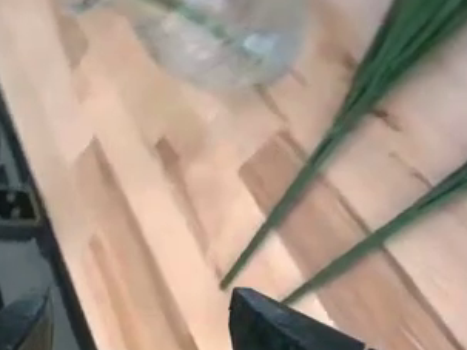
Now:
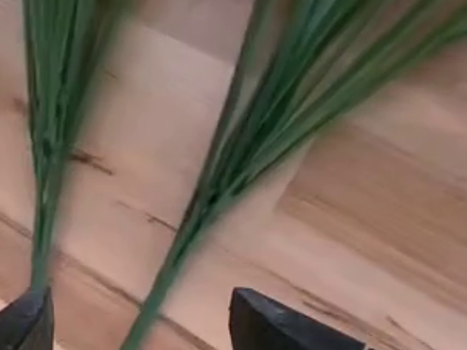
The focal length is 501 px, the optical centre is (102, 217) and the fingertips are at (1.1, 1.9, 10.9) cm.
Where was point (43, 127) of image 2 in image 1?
[367, 80]
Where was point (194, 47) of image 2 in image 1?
out of view
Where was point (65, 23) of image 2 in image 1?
[431, 9]
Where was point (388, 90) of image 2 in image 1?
out of view
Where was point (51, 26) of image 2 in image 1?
[417, 10]
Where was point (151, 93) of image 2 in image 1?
[466, 80]
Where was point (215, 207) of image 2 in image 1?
out of view
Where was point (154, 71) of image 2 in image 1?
out of view
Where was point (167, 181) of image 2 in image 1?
[444, 149]
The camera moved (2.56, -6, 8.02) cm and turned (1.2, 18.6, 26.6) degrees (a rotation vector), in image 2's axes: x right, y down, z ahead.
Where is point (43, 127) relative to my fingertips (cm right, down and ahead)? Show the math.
Match in image 1: (367, 80)
Lens distortion: small
Without the rotation = (367, 80) rotated by (-1.2, -18.6, -26.6) degrees = (112, 43)
Disparity in y = 43 - 127 = -84 px
Pixels from centre = 43 - 217 = -174 px
Depth = (focal length × move down - pixels from centre × move ahead) / disparity = (501 × (-6) - (-174) × 8.02) / (-84) = (-3006 - (-1395.48)) / (-84) = -1610.52 / (-84) = 19.2 cm
Right of the camera = (x - centre x) × depth / focal length = (43 - 102) × 19.2 / 501 = -2.3 cm
Down from the camera = (y - centre y) × depth / focal length = (127 - 217) × 19.2 / 501 = -3.4 cm
Offset = (right, down, depth) - fingertips = (-2.3, -3.4, 19.2) - (1.1, 1.9, 10.9) = (-3.4, -5.3, 8.3) cm
Is that point where the fingertips would close? no
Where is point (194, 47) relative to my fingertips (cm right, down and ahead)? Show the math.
Match in image 1: out of view, so can't triangulate
Depth by eye ≈ 15.7 cm
Right of the camera = (x - centre x) × depth / focal length = (194 - 102) × 15.7 / 501 = 2.9 cm
Down from the camera = (y - centre y) × depth / focal length = (47 - 217) × 15.7 / 501 = -5.3 cm
Offset = (right, down, depth) - fingertips = (2.9, -5.3, 15.7) - (1.1, 1.9, 10.9) = (1.8, -7.2, 4.8) cm
Is that point where the fingertips would close? no
